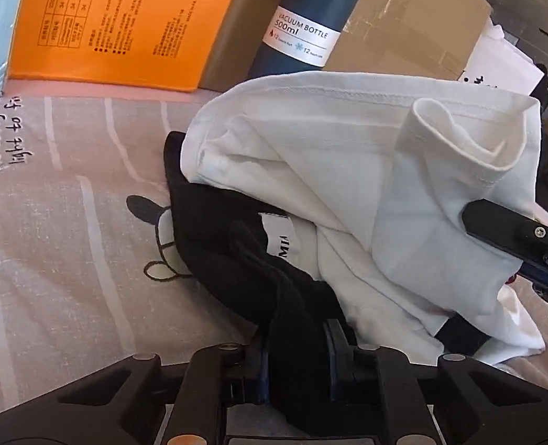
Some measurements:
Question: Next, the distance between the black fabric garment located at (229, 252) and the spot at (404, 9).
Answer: About 45.2 cm.

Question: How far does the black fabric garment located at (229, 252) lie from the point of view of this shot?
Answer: About 16.1 cm.

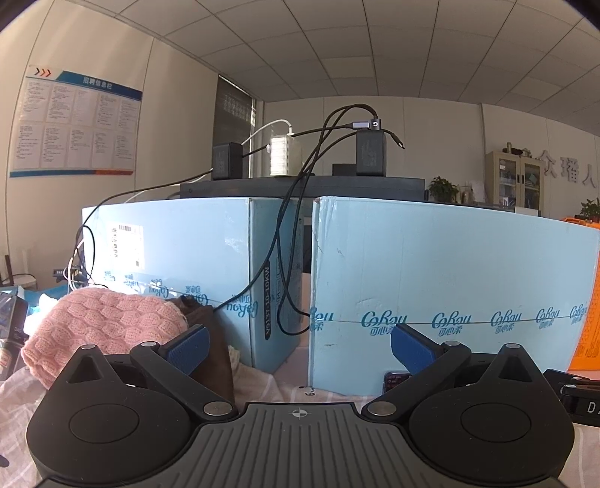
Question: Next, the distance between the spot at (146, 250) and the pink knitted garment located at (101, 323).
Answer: About 19.2 cm.

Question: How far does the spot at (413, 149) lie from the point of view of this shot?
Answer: About 359.7 cm.

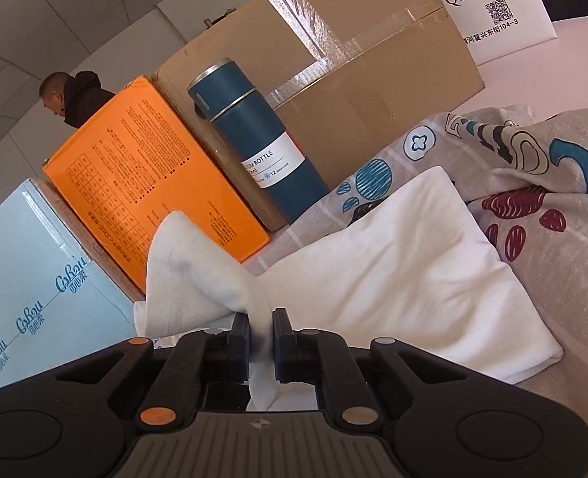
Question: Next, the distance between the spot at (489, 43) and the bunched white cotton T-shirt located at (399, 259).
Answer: About 55.8 cm.

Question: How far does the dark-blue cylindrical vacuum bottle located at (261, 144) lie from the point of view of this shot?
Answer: About 36.4 cm.

